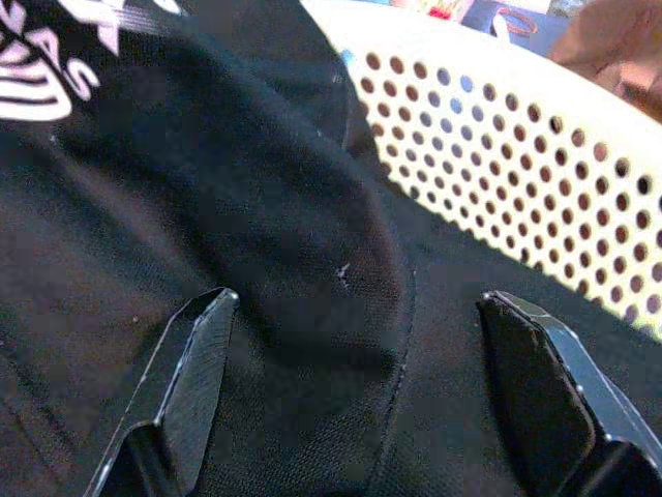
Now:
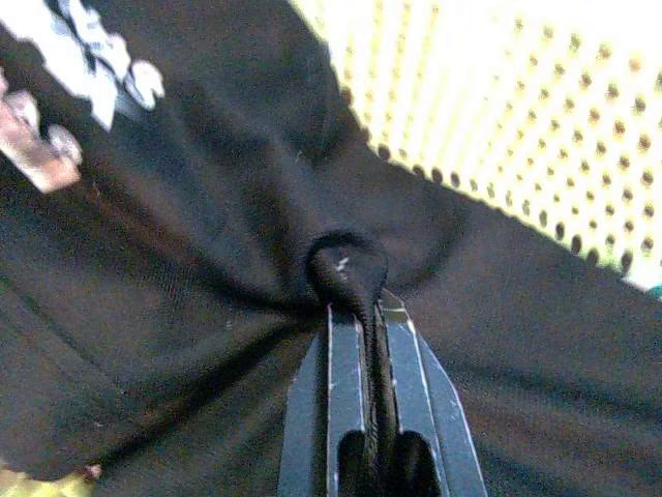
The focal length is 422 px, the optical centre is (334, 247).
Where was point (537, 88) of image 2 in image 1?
[522, 158]
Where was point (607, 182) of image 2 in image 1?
[570, 247]
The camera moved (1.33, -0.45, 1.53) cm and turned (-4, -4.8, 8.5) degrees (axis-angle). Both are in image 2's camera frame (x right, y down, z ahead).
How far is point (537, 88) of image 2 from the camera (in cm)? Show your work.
In image 1: (522, 158)
Lens distortion: small
Without the rotation = (522, 158) rotated by (4, 4.8, -8.5) degrees = (552, 91)
Parallax in x = 552 - 537 = 15 px
Pixels from centre = 552 - 334 = 218 px
Depth = (focal length × move right - pixels from centre × move ahead) / parallax = (422 × 1.33 - 218 × 1.53) / 15 = (561.26 - 333.54) / 15 = 227.72 / 15 = 15.2 cm
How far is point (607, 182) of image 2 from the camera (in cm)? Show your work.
In image 1: (570, 247)
Lens distortion: small
Without the rotation = (570, 247) rotated by (4, 4.8, -8.5) degrees = (615, 177)
Parallax in x = 615 - 607 = 8 px, too small to triangulate
Depth by eye ≈ 16.3 cm
